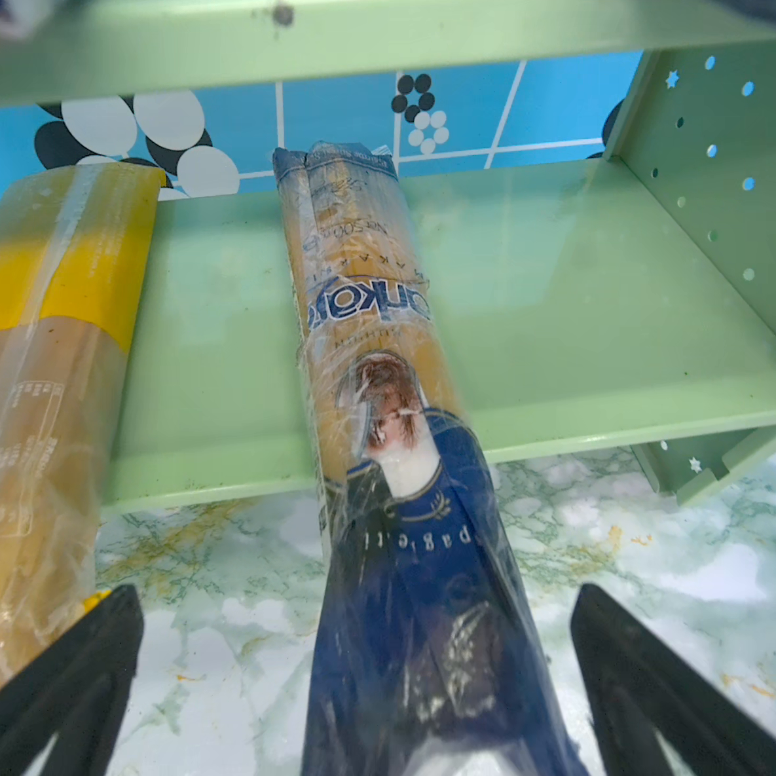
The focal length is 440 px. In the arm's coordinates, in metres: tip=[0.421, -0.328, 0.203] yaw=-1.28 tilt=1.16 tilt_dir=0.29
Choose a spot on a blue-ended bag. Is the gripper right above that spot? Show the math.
Blue-ended bag: pixel (377, 370)
Spot straight below the gripper: (351, 635)
Error right in the image ≈ 0.011 m
Error up in the image ≈ 0.080 m
Image right, in the arm's axes = (cos(yaw), sin(yaw)) = (cos(-1.28), sin(-1.28)) = (0.287, -0.958)
Image up, in the arm's axes = (-sin(yaw), cos(yaw)) = (0.958, 0.287)
Move = error right * image right + error up * image up = 0.011 * (0.287, -0.958) + 0.080 * (0.958, 0.287) = (0.080, 0.012) m
Target = tip + move = (0.421, -0.328) + (0.080, 0.012) = (0.501, -0.316) m
Length of the move = sqrt(0.080^2 + 0.012^2) = 0.081 m
Lined up (within 0.02 m)? 0.081 >= 0.02, so no
